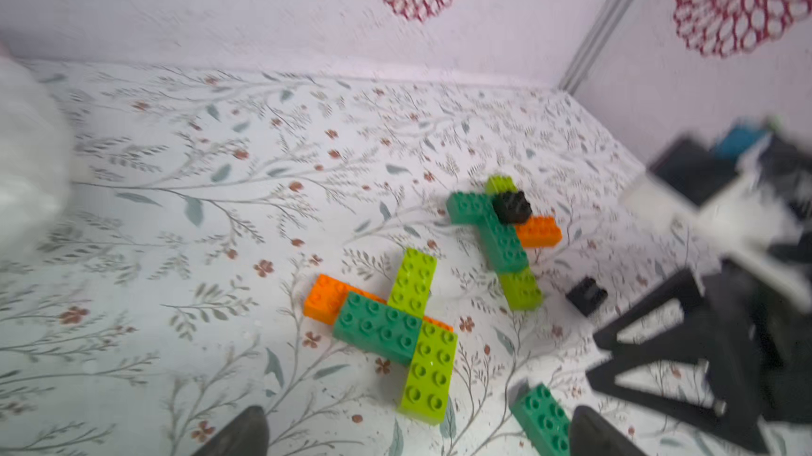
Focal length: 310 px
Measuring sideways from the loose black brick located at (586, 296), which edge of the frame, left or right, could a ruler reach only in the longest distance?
Left.

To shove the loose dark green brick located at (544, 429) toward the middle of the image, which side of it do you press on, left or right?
Right.

